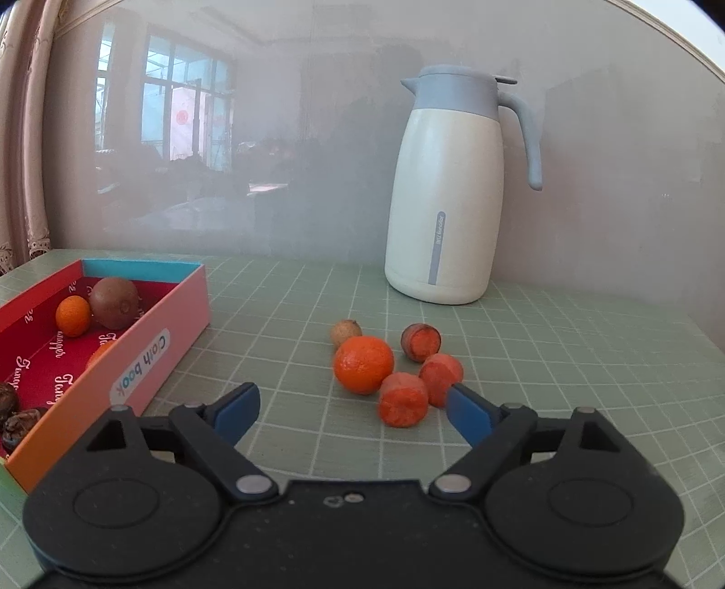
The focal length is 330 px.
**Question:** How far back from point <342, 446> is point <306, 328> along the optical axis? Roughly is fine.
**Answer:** 12 cm

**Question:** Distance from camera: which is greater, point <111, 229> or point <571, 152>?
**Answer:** Point <111, 229>

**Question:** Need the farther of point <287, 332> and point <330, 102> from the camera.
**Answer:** Point <330, 102>

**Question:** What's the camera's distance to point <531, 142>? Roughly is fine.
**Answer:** 30 cm

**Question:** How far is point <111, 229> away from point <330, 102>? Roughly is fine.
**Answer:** 47 cm

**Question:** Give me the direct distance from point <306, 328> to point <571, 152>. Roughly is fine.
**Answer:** 45 cm

